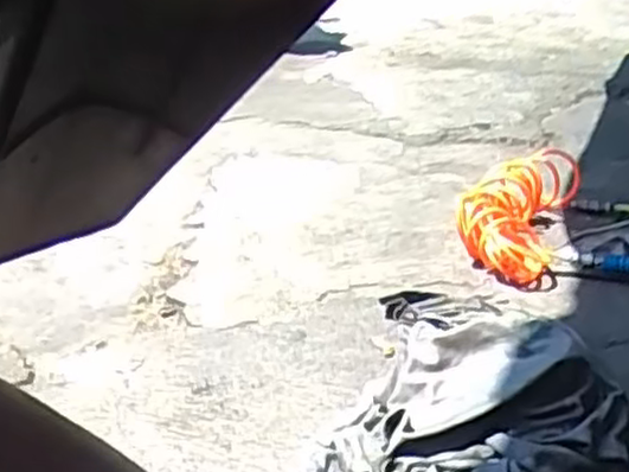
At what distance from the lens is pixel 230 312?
1.22m

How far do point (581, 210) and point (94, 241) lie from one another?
0.86 metres

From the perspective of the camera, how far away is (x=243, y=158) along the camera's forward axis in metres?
1.91

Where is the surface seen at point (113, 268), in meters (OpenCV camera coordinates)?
(-0.328, 0.053, 1.385)

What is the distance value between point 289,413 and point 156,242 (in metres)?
0.58

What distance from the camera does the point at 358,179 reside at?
174.9 centimetres

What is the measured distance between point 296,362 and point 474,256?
1.278 feet

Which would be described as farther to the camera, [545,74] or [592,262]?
[545,74]

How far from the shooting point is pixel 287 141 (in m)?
2.07

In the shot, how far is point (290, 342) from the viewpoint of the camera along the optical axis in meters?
1.14

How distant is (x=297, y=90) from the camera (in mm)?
2635

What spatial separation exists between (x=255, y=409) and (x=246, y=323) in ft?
0.64

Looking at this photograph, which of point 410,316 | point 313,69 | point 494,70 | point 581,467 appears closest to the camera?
point 581,467

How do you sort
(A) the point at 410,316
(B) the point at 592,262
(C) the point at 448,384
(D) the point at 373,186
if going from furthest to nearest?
(D) the point at 373,186, (B) the point at 592,262, (A) the point at 410,316, (C) the point at 448,384

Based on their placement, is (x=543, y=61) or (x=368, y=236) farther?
(x=543, y=61)

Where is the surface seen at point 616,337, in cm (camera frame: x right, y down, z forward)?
(40.2, 13.5, 114.0)

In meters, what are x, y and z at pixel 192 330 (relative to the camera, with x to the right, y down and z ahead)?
(-0.170, 0.131, 1.184)

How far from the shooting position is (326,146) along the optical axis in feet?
6.63

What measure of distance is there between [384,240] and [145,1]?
1222 millimetres

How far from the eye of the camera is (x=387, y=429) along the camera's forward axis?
89.9 centimetres

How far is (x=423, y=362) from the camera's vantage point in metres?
0.98

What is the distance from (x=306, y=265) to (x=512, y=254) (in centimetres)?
33.6
